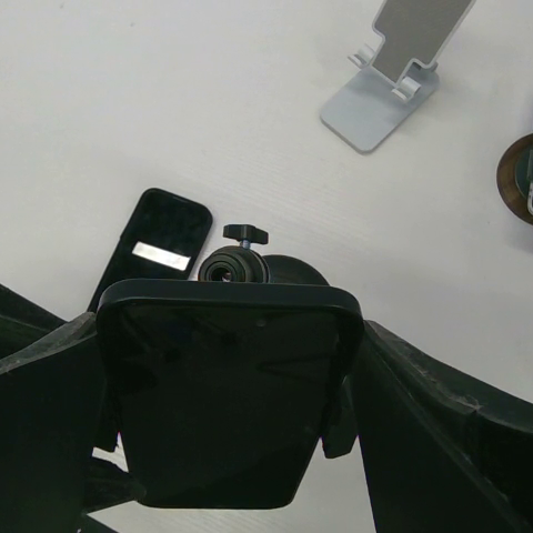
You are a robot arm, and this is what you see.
**Question:** On which side of the round wooden stand @ 509,173 does the gripper appear in the picture, right or left?
**Answer:** left

**Question:** In comparison to the round wooden stand @ 509,173, how is the phone placed relative to the camera: closer or farther?
**Answer:** closer

**Question:** If someone slid the phone over to the silver folding stand @ 391,78, would it travel up or down in the frame?
**Answer:** up

